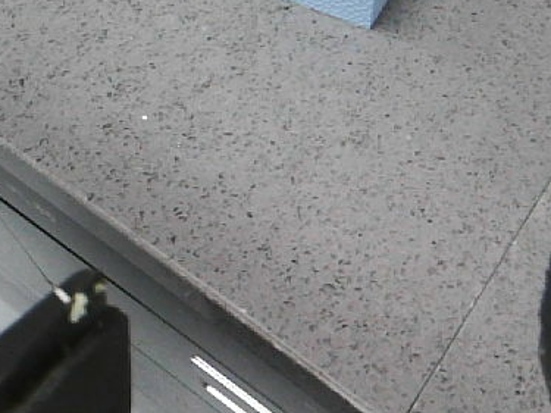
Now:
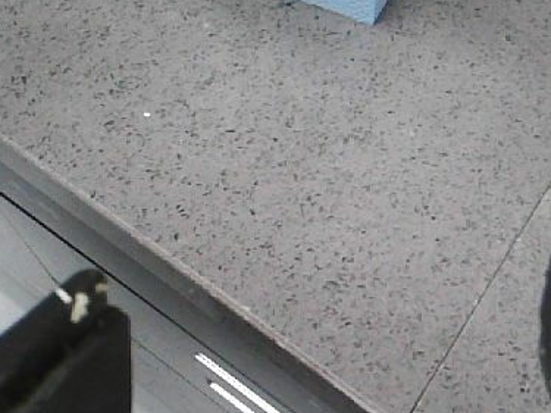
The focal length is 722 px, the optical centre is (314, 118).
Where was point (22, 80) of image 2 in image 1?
[20, 82]
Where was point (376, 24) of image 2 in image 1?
[374, 28]
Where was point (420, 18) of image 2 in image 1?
[418, 22]
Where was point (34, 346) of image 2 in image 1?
on the gripper
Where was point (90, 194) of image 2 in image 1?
[87, 197]
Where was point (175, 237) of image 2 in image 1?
[173, 239]
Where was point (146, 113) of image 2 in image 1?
[143, 116]
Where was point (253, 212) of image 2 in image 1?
[250, 215]
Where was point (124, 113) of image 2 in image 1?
[121, 116]
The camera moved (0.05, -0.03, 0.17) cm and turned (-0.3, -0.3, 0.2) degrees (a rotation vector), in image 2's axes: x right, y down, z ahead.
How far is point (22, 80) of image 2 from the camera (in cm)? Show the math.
In image 1: (20, 82)
Lens distortion: small
Corrected for the turn = (20, 82) rotated by (0.3, 0.3, -0.2) degrees = (24, 79)
Shift in x = 24 - 22 = 2 px, too small to triangulate
Depth ~ 36.6 cm
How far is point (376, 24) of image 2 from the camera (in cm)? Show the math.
In image 1: (374, 28)
Lens distortion: small
Corrected for the turn = (374, 28) rotated by (0.3, 0.3, -0.2) degrees = (378, 24)
Shift in x = 378 - 376 = 2 px, too small to triangulate
Depth ~ 39.1 cm
